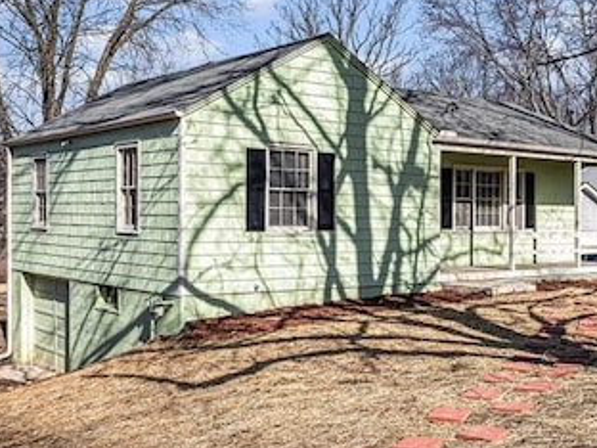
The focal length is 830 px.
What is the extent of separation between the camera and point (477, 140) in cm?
1464

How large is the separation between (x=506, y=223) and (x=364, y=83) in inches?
206

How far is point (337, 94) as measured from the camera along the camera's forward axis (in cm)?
1295

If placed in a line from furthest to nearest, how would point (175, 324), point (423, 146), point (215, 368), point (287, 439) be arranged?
point (423, 146) → point (175, 324) → point (215, 368) → point (287, 439)

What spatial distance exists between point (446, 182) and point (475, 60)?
910 inches

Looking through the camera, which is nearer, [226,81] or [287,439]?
[287,439]

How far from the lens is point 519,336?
381 inches

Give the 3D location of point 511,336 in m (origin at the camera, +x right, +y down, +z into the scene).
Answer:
(2.51, 1.32, 9.72)

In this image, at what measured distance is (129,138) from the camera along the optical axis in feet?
40.8

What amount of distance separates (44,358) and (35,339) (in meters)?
0.69

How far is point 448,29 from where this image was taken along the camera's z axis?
104ft

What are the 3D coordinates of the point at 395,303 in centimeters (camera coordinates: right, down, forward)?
(147, 122, 1262)

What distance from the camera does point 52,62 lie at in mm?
27281

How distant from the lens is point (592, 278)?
1678 centimetres

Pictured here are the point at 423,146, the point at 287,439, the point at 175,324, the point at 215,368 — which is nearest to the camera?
the point at 287,439

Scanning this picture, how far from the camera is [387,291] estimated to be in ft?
44.5

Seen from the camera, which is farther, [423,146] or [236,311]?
[423,146]

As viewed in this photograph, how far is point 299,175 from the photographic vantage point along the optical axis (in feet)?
41.0

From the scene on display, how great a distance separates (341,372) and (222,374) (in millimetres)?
1307

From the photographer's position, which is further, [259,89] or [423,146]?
[423,146]

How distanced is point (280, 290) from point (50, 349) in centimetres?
565

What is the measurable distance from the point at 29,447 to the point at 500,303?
7873 millimetres

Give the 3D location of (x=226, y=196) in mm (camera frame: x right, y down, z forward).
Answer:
(-1000, -381, 11595)
